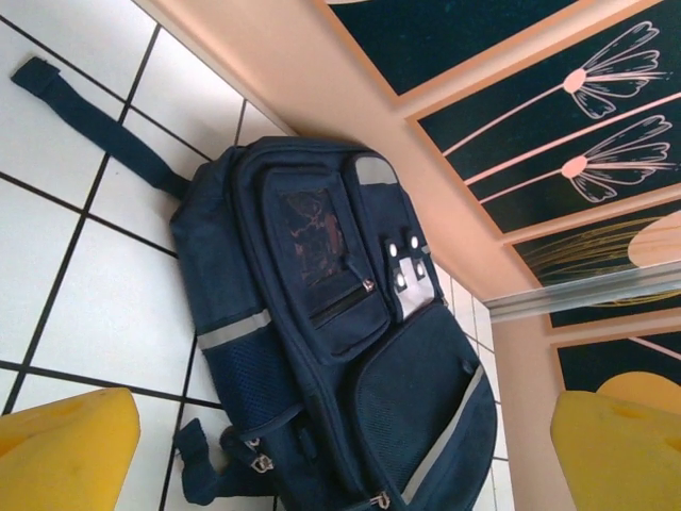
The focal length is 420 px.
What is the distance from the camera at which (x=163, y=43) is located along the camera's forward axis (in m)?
0.363

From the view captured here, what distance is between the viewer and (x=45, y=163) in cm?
26.0

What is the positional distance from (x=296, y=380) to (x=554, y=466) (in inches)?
27.42

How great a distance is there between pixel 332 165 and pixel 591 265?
632mm

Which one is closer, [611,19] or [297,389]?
[297,389]

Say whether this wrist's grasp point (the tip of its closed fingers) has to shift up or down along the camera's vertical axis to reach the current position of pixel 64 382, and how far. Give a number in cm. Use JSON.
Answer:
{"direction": "down", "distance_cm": 3.7}

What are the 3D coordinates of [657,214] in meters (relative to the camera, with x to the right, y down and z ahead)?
(0.497, -0.068, 0.649)

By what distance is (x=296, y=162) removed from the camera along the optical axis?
37.1 centimetres

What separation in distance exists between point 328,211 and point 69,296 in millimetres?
215

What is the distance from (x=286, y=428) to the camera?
314mm

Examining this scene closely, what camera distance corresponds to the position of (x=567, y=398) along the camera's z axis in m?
0.089

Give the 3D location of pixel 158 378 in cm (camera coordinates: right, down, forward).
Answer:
(-12.1, 8.1, 28.1)

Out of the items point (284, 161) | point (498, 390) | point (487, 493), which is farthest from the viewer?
point (498, 390)

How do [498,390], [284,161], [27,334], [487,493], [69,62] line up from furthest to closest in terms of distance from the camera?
[498,390] → [487,493] → [284,161] → [69,62] → [27,334]

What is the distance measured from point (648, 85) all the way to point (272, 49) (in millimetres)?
404

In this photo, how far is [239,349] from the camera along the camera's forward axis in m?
0.302

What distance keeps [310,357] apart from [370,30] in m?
0.314

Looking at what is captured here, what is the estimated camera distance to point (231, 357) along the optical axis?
11.78 inches

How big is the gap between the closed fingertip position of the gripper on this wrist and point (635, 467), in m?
0.054

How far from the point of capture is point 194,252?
0.985ft

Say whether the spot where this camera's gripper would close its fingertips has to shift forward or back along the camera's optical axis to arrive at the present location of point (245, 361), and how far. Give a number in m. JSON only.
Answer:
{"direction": "forward", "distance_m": 0.209}

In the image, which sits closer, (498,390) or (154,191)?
(154,191)

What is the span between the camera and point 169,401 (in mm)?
284

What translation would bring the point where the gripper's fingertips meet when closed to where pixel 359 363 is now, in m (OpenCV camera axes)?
(0.016, 0.055, 0.261)

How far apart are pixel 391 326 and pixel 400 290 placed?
0.153ft

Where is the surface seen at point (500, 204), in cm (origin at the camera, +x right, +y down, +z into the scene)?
(24.9, -8.1, 64.4)

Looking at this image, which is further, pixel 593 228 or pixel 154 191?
pixel 593 228
